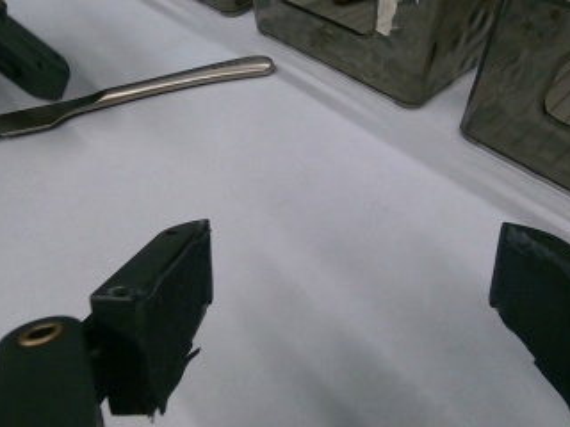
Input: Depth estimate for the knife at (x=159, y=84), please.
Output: 24.9 cm.
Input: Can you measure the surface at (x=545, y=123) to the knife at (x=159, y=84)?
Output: 21.6 cm.
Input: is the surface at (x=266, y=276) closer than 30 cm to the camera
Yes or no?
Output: Yes.
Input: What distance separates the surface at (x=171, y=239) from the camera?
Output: 8.6 cm.
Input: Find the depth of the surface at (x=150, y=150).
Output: 21.6 cm.
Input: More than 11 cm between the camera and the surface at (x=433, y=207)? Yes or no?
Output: Yes.
